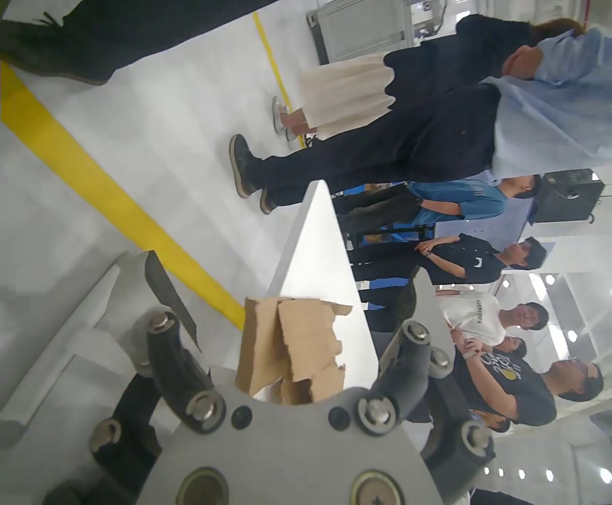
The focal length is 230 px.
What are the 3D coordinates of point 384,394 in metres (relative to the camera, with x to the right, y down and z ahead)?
(0.026, 0.039, 0.063)

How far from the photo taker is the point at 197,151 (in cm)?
89.8

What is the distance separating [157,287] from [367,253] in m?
2.39

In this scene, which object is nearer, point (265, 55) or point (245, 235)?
point (245, 235)

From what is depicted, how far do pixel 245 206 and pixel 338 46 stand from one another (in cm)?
237.8

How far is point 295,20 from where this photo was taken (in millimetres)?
1830

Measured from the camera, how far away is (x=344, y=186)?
1069 mm

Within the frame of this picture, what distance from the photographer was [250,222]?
121.6 cm

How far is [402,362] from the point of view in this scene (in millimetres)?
73

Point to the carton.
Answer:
(291, 349)

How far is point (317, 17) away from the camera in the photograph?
7.111 ft

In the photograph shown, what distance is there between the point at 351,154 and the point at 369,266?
154.9cm

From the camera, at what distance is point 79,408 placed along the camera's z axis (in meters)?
0.52

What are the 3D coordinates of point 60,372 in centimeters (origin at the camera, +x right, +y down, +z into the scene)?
(-54.3, 27.1, 49.1)

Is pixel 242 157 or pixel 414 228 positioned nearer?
pixel 242 157

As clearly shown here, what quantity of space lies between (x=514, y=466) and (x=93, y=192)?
274.74 inches

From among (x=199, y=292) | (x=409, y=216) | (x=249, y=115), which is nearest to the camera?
(x=199, y=292)

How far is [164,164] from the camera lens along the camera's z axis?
2.519ft
